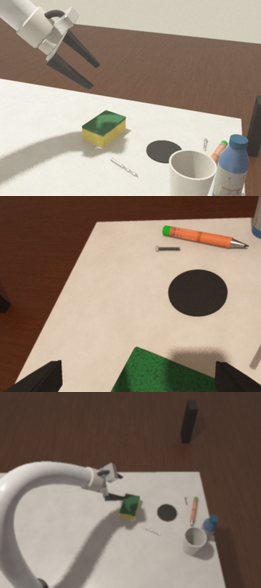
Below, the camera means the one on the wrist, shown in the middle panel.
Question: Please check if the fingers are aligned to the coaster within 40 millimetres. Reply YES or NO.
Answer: NO

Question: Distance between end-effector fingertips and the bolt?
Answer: Estimated at 310 millimetres.

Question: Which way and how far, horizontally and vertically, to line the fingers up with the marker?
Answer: 107 millimetres right and 103 millimetres up should do it.

